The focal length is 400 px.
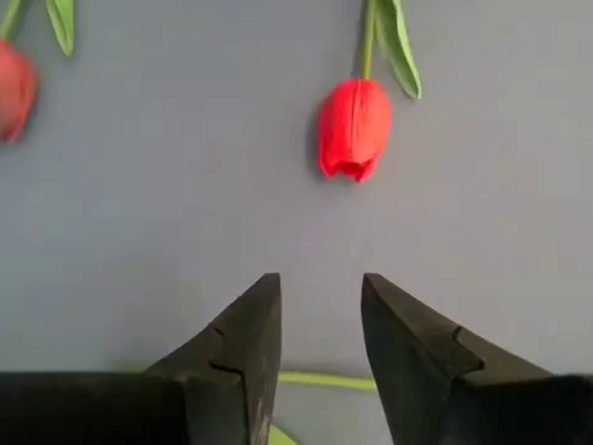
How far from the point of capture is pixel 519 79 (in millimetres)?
212

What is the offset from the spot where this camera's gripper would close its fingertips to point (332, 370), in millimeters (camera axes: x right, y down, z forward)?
(9, 50, 77)

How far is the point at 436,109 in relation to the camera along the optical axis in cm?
20.5

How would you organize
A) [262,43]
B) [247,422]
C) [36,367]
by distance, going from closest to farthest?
[247,422] → [36,367] → [262,43]

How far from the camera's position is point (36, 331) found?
17.5 cm

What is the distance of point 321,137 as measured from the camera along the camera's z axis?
0.184 metres

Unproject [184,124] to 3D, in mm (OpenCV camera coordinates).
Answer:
(-54, -47, 192)

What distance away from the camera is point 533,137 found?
209mm

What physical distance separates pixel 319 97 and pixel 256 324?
0.495 ft

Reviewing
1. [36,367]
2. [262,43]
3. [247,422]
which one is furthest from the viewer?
[262,43]

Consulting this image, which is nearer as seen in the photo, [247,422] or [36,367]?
[247,422]

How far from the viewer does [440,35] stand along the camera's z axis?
21.0cm

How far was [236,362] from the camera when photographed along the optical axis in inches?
2.39

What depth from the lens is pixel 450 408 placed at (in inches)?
2.34

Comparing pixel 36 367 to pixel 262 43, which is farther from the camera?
pixel 262 43

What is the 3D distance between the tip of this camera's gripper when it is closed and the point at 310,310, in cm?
8.2

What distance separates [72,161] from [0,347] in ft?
0.294

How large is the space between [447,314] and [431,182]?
0.214 ft

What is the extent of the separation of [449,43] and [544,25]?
0.182ft

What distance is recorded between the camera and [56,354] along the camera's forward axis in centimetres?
17.5

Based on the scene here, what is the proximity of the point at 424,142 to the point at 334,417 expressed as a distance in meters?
0.140

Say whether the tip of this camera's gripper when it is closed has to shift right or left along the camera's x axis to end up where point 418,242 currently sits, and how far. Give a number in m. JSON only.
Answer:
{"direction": "right", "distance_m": 0.052}

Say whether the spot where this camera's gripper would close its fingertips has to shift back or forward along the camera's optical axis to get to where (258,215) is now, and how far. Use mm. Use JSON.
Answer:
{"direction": "forward", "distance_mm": 81}

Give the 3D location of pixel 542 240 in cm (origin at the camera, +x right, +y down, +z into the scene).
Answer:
(12.4, 0.9, 20.3)

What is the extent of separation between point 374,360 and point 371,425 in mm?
113

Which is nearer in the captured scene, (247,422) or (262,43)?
(247,422)

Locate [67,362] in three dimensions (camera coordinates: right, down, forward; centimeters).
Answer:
(-10.3, 6.3, 17.5)
